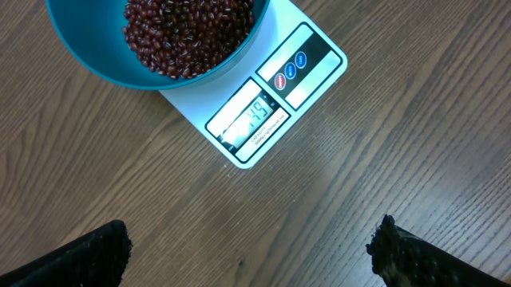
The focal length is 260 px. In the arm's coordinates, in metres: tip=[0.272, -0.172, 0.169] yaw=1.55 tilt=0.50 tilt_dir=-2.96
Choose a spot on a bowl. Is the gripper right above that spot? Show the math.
Bowl: at (88, 59)
Where the gripper would land: (273, 182)
Error right in the image ≈ -0.133 m
Error up in the image ≈ 0.098 m
Image right, in the arm's axes = (cos(yaw), sin(yaw)) = (cos(1.55), sin(1.55)) = (0.021, 1.000)
Image up, in the arm's axes = (-sin(yaw), cos(yaw)) = (-1.000, 0.021)
Move = error right * image right + error up * image up = -0.133 * (0.021, 1.000) + 0.098 * (-1.000, 0.021) = (-0.101, -0.131) m
Target = tip + move = (0.272, -0.172) + (-0.101, -0.131) = (0.171, -0.303) m
Distance to move = sqrt((-0.101)^2 + (-0.131)^2) = 0.165 m
Lined up (within 0.02 m)? 0.165 >= 0.02, so no
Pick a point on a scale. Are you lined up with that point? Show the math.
Scale: at (314, 84)
Where the gripper would land: (273, 182)
Error right in the image ≈ 0.039 m
Error up in the image ≈ 0.099 m
Image right, in the arm's axes = (cos(yaw), sin(yaw)) = (cos(1.55), sin(1.55)) = (0.021, 1.000)
Image up, in the arm's axes = (-sin(yaw), cos(yaw)) = (-1.000, 0.021)
Move = error right * image right + error up * image up = 0.039 * (0.021, 1.000) + 0.099 * (-1.000, 0.021) = (-0.098, 0.041) m
Target = tip + move = (0.272, -0.172) + (-0.098, 0.041) = (0.174, -0.131) m
Distance to move = sqrt((-0.098)^2 + 0.041^2) = 0.106 m
Lined up (within 0.02 m)? 0.106 >= 0.02, so no
